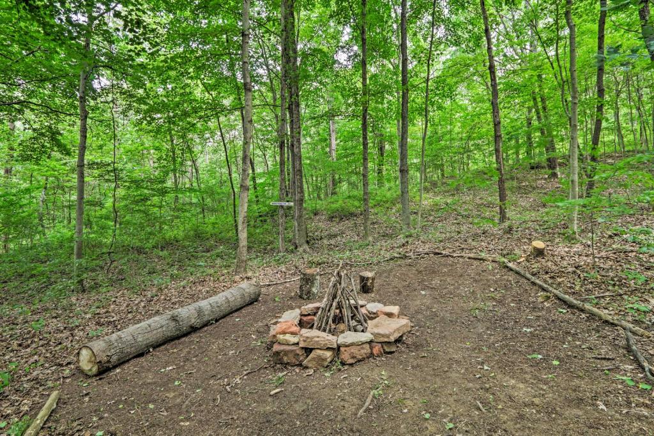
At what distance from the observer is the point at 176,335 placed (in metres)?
4.92

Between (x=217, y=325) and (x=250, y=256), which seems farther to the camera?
(x=250, y=256)

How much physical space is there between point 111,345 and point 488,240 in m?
9.15

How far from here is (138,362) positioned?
14.3ft

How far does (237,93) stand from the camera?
11.6 metres

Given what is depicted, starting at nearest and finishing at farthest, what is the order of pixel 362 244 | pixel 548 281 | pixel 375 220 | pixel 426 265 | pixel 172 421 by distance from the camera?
pixel 172 421 < pixel 548 281 < pixel 426 265 < pixel 362 244 < pixel 375 220

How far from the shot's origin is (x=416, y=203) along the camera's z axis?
14023 mm

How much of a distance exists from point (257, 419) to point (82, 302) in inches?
247

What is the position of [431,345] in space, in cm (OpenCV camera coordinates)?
(152, 186, 406)

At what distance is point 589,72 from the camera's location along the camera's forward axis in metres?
11.4

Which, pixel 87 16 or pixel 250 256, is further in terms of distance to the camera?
pixel 250 256

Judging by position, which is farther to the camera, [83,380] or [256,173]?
[256,173]

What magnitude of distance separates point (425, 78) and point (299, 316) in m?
10.0

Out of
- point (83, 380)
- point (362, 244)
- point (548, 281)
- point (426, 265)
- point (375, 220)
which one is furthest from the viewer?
point (375, 220)

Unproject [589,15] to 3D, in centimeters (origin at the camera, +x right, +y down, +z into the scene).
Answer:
(867, -670, 920)

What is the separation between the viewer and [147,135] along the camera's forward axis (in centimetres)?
1347

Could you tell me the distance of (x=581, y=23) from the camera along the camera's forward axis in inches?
413

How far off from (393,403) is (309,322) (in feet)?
6.50

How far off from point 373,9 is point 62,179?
15.9m

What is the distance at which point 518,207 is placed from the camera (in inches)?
458

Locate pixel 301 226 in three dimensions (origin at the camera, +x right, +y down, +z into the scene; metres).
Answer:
(-1.01, 0.35, 10.90)

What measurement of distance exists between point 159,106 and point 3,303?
21.2 ft

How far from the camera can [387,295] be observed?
5992mm
